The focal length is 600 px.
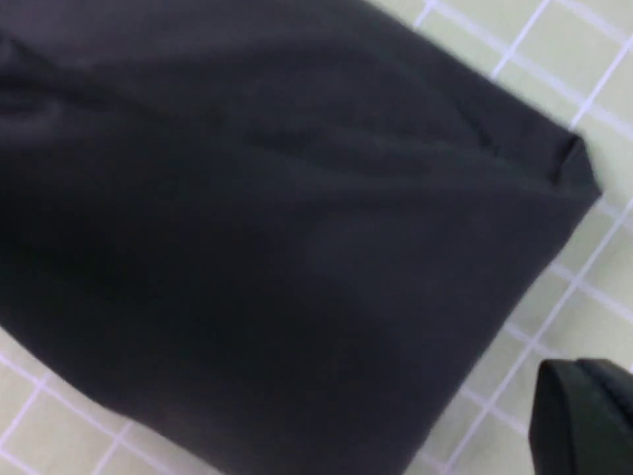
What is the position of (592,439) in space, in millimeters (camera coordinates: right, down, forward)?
(38, 28, 81)

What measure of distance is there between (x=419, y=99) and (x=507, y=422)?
170 millimetres

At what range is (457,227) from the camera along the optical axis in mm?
295

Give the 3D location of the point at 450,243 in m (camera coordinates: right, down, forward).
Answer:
(0.067, 0.003, 0.296)

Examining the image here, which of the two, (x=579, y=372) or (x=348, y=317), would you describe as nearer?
(x=579, y=372)

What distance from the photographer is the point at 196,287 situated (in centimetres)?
30.2

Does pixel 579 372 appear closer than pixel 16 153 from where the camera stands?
Yes

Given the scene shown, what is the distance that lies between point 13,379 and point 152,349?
7.2 cm

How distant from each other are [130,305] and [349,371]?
11.4cm

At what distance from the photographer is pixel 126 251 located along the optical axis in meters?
0.305

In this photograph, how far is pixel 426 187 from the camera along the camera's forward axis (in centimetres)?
29.3

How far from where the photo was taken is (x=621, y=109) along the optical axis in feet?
1.005

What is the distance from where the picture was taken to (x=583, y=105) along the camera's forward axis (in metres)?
0.308

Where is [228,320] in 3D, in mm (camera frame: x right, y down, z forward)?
(-43, 41, 300)

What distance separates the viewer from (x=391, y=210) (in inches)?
11.64

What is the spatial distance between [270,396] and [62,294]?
0.114 m

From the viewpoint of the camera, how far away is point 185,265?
0.303 meters

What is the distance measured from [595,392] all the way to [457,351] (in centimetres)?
21.2

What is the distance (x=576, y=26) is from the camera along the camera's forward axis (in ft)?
1.023

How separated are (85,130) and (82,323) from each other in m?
0.095
